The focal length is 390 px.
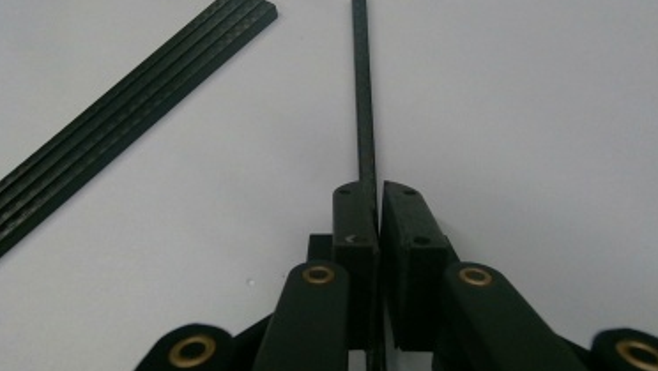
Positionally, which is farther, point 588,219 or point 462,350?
point 588,219

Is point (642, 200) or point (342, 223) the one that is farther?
point (642, 200)

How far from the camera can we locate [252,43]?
16.0cm

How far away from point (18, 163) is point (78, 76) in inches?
1.66

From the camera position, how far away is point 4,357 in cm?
11.1

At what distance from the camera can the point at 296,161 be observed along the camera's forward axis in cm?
13.2

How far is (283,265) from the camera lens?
0.115 metres

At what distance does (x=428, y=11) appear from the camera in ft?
0.525

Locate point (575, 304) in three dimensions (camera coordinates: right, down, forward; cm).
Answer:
(6.8, 3.3, 10.4)

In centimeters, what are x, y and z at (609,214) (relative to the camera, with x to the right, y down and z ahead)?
(8.5, 0.9, 11.4)

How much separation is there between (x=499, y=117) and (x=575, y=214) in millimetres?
40

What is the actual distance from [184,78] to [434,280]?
0.397 feet

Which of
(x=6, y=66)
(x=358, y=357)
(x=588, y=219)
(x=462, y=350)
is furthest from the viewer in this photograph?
(x=6, y=66)

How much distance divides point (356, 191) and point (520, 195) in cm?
5.8

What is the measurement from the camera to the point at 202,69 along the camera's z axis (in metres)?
0.149

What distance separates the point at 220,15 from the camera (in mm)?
161

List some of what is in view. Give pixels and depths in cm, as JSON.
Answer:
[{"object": "thin black rod", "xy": [363, 85], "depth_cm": 14.2}]

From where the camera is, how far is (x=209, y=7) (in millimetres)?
164
